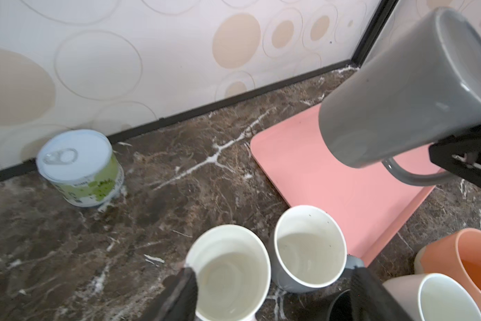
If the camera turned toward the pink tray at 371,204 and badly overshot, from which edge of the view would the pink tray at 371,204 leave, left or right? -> Left.
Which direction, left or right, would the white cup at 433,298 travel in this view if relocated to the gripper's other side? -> Left.
